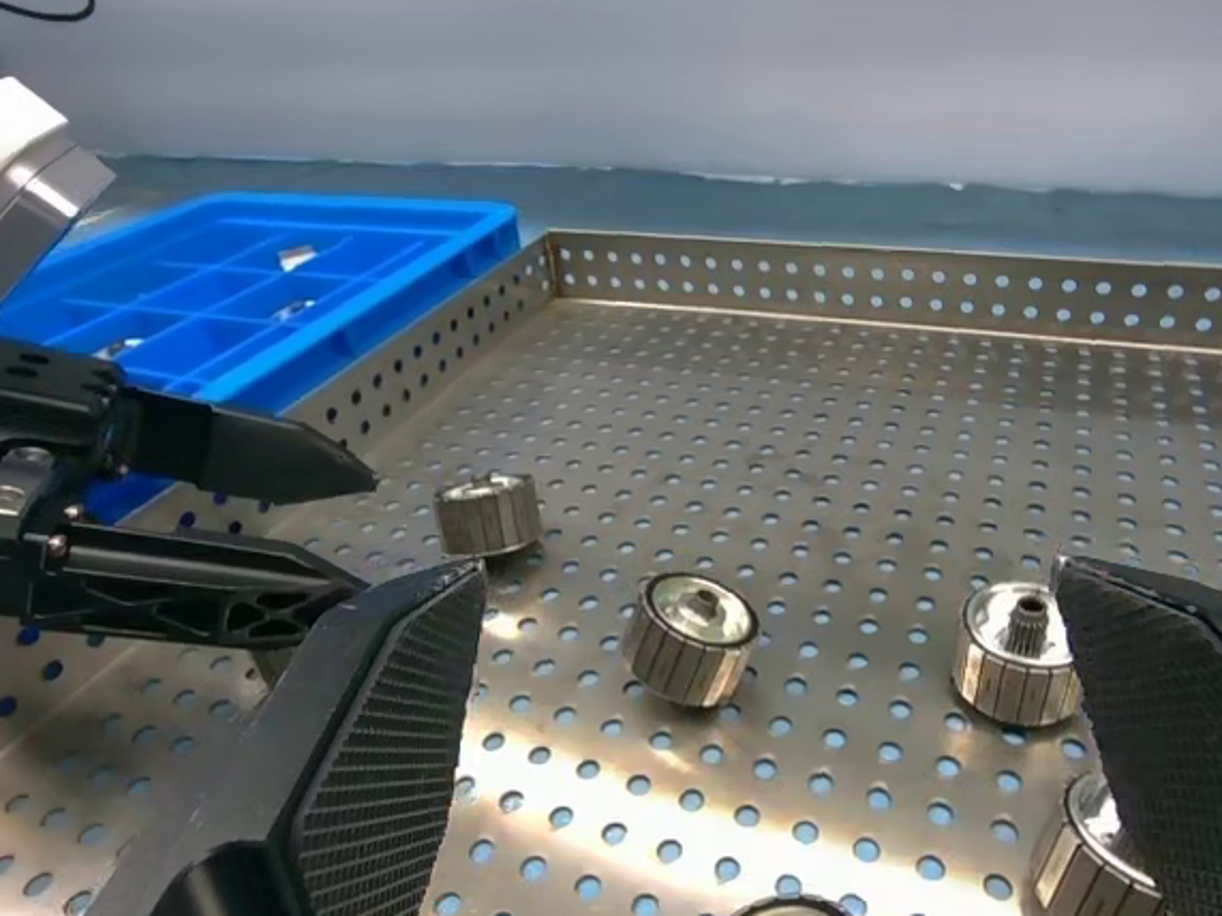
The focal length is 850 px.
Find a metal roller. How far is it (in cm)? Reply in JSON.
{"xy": [692, 630], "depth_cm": 23.8}
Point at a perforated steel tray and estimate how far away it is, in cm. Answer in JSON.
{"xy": [867, 456], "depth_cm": 35.2}
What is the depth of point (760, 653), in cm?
26.6
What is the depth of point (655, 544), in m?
0.316
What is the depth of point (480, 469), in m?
0.370
